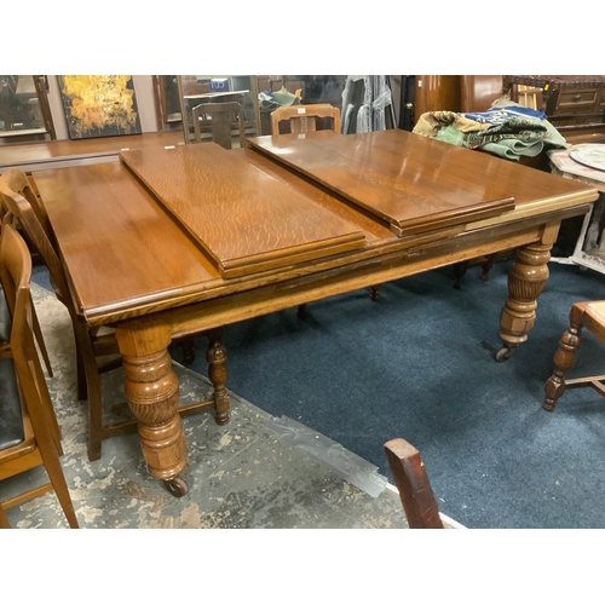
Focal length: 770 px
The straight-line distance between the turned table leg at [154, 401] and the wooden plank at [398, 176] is 1.26m.
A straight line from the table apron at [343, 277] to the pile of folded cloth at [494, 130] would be 1.69m long.
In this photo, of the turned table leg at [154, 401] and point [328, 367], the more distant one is point [328, 367].
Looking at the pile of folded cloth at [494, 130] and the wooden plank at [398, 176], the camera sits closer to the wooden plank.
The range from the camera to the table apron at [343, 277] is 2.53m.
